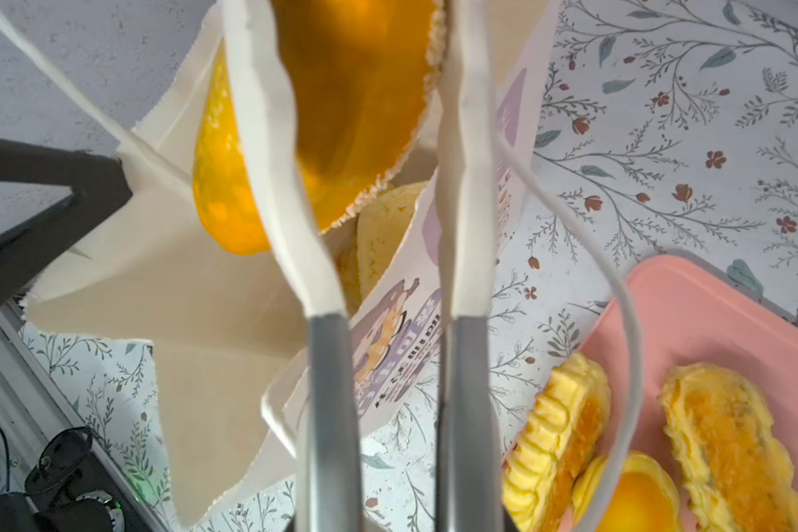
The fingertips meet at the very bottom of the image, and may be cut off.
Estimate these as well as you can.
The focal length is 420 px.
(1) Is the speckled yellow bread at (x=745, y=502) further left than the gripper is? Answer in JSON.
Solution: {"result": false}
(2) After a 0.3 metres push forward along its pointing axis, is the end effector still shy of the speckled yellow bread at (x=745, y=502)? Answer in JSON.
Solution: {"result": false}
